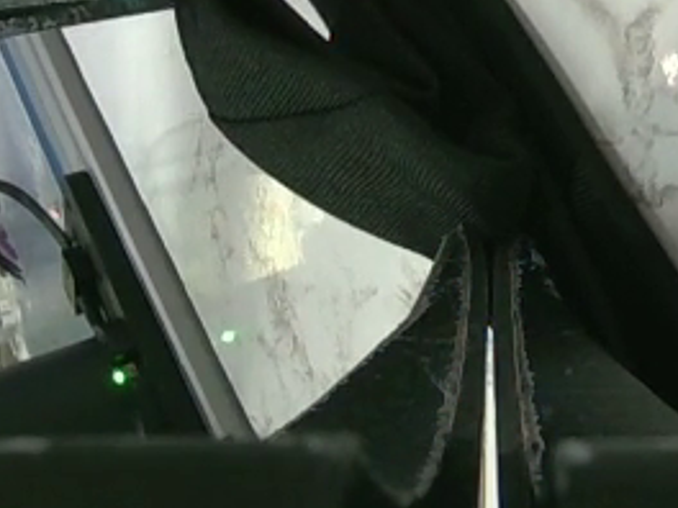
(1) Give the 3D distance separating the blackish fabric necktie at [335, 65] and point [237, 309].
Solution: 6.9 in.
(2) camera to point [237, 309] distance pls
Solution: 12.3 in.
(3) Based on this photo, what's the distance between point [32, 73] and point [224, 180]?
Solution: 9.3 in.
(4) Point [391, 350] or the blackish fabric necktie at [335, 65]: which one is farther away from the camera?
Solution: The blackish fabric necktie at [335, 65].
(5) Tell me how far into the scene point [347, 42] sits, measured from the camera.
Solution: 5.9 in.
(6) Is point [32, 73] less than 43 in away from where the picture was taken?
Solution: Yes.
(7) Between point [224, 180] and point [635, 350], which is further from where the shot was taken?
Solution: Point [224, 180].
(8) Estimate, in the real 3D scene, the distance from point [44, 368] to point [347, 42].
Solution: 11.4 in.
